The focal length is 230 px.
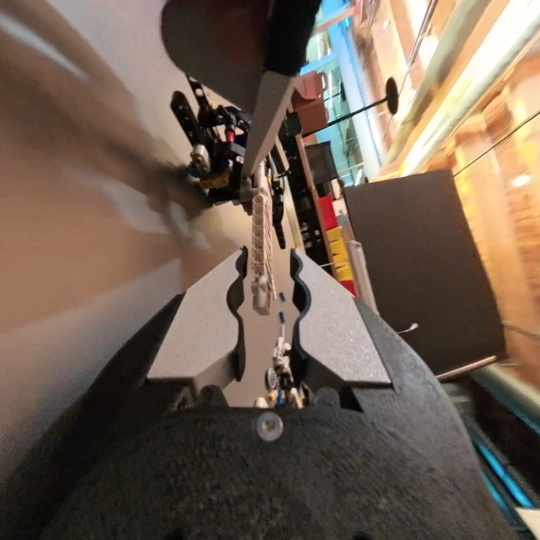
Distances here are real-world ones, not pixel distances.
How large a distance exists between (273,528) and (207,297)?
0.068m

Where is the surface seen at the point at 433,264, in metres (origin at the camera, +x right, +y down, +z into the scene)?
(0.370, -0.012, 0.512)

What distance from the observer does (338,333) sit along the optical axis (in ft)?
0.251

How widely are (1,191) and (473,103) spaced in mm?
4095

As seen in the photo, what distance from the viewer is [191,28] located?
0.093 meters

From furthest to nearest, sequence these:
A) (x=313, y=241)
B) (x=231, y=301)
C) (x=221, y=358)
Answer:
(x=313, y=241) > (x=231, y=301) > (x=221, y=358)

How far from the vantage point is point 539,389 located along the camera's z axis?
11.430 feet

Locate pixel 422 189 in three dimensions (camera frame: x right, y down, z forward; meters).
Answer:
(0.356, -0.189, 0.530)

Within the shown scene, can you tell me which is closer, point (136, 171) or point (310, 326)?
point (310, 326)

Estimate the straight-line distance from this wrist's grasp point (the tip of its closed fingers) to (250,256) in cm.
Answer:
11.1

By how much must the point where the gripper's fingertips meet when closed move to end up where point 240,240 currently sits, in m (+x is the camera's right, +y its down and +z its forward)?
(-0.033, -0.018, 0.093)

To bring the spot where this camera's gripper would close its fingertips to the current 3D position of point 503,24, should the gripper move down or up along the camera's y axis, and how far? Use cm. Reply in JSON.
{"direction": "up", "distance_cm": 234.2}

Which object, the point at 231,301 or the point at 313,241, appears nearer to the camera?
the point at 231,301

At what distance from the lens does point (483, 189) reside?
142.04 inches

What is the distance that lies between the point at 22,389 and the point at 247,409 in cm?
6.6

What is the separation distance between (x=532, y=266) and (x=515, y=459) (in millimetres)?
3997

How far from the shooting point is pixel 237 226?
250 millimetres

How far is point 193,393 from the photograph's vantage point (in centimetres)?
6.4

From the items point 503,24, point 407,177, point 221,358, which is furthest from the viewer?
point 503,24

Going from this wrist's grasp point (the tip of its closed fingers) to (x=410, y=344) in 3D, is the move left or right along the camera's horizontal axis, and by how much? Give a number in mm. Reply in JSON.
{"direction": "right", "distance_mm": 304}

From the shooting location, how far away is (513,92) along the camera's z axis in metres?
2.568

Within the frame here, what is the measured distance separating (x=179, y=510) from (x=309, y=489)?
23 millimetres

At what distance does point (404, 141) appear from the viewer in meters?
4.830

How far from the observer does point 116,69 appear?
132mm

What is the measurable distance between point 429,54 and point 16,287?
6.312 meters

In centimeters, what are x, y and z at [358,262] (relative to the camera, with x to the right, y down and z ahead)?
(18.8, -1.6, 48.2)

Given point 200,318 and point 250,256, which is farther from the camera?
point 250,256
